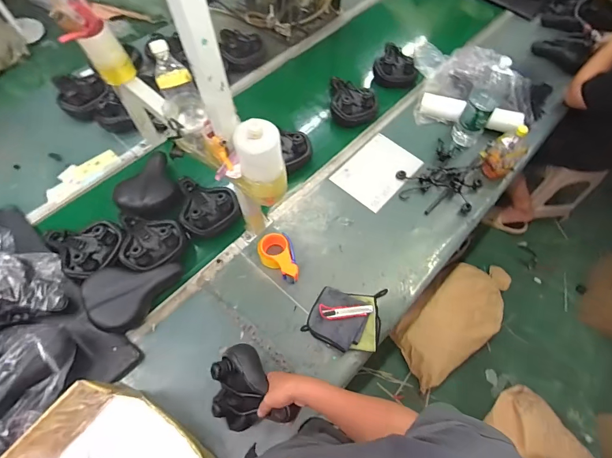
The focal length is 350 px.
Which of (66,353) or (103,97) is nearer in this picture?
(66,353)

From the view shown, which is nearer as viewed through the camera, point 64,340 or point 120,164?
point 64,340

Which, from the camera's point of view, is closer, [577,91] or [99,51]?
[99,51]

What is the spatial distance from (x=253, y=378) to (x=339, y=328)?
274 mm

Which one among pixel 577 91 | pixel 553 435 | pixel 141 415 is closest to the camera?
pixel 141 415

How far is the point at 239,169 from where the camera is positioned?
2.644ft

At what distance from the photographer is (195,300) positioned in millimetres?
1010

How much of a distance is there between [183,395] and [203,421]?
8.7 cm

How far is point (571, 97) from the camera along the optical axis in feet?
4.495

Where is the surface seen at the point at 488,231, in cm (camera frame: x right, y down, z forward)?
(106.2, 1.7, 192.5)

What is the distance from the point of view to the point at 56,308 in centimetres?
96.6

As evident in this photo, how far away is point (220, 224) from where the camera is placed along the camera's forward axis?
3.654 ft

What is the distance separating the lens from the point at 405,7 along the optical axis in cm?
191.0

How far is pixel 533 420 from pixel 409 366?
50.8 centimetres

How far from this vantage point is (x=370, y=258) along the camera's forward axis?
3.584 feet

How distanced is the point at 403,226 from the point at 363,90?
0.541 meters

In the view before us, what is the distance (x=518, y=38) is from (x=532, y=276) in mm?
1197

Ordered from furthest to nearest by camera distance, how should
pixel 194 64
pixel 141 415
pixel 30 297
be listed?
pixel 30 297 > pixel 141 415 > pixel 194 64

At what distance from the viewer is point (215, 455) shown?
82.9 centimetres

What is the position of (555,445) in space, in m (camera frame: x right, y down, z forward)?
(0.862, 0.748, 1.080)

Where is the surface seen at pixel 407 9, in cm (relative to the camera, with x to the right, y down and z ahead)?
(56.1, -118.3, 191.7)

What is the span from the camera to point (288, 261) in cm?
102.0

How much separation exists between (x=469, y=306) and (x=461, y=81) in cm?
95.3
